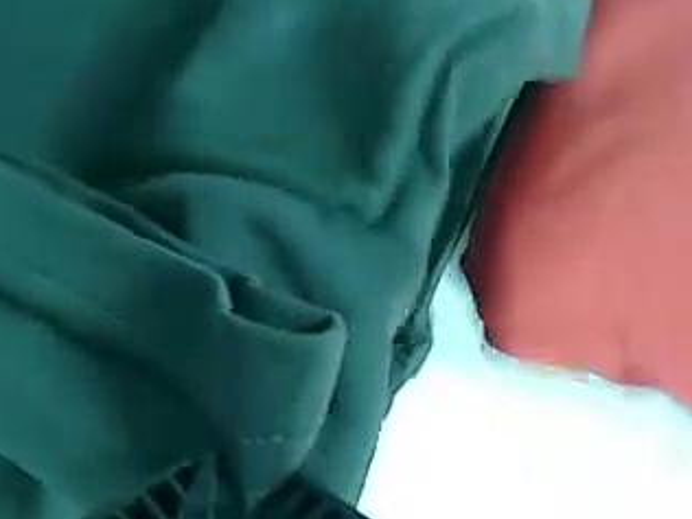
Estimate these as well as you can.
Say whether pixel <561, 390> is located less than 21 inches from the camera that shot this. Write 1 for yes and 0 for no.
1
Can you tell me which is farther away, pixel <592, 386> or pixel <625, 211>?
Pixel <592, 386>
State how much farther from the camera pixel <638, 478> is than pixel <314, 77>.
Approx. 2.3 inches
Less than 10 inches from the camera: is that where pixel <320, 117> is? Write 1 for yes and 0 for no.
1
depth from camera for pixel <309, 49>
Approx. 7.1 inches
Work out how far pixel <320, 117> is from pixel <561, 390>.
Approx. 3.8 inches
